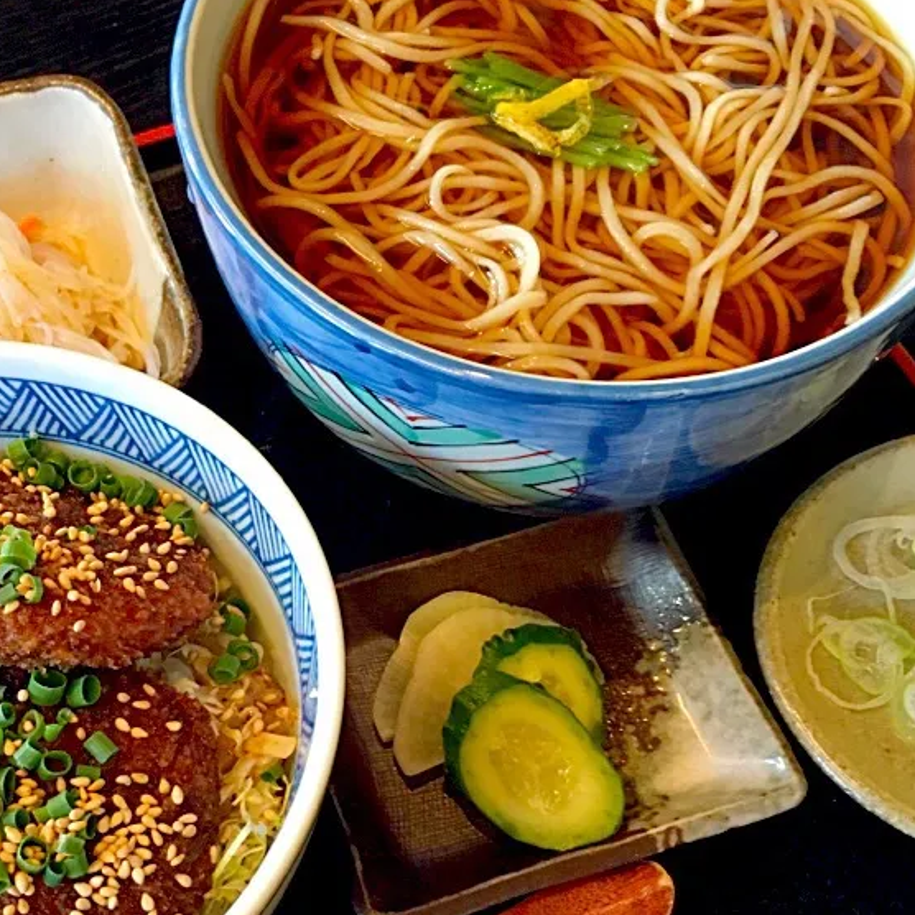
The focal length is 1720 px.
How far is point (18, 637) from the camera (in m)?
0.356
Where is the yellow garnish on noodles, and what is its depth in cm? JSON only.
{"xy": [543, 107], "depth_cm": 40.7}
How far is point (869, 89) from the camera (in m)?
0.417
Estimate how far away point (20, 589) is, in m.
0.358
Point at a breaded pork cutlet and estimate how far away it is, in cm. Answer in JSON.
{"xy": [9, 843], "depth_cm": 34.5}
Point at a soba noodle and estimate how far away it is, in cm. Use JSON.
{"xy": [560, 229], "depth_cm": 40.6}
